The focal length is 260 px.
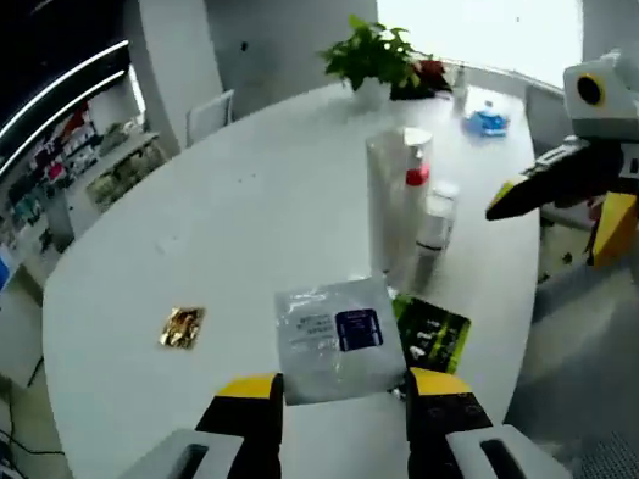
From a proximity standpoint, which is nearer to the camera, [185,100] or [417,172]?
[417,172]

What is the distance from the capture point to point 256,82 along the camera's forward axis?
2.541 m

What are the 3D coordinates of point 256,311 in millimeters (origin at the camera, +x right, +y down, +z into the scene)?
(-80, 90, 312)

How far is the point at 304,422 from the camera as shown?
0.205m

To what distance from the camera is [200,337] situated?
0.296 m

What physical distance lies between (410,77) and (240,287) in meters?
0.945

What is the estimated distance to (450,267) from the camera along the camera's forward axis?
1.007 feet

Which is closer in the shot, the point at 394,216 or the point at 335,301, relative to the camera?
the point at 335,301

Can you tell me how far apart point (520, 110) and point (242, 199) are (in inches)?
52.49

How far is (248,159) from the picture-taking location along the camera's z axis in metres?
0.679

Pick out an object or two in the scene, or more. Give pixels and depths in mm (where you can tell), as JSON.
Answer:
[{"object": "potted plant", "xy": [372, 57], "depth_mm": 722}, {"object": "clear sachet", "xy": [337, 351]}, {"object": "tabletop", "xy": [211, 232], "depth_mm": 455}]

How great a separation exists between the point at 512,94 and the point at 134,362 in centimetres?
239.0

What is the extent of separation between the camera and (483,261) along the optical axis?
0.992 feet

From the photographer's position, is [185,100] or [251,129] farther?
[185,100]

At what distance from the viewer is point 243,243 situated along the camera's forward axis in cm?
41.3

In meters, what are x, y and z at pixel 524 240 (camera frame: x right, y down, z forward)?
(0.320, -0.007, 0.312)

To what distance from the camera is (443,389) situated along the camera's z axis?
0.076 m

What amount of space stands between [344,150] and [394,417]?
56.6cm
